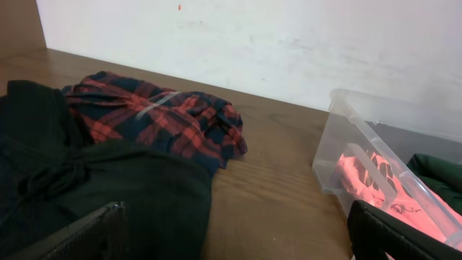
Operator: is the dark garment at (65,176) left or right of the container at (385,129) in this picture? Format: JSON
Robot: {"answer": "left"}
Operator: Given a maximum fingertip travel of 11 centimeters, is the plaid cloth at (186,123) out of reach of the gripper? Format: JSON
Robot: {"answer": true}
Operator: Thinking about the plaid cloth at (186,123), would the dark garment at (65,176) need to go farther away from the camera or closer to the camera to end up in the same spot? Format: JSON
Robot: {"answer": "farther"}
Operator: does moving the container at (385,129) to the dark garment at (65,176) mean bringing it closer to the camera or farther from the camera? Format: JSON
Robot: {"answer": "closer"}
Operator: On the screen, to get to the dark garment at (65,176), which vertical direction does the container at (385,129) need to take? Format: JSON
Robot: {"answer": "down"}
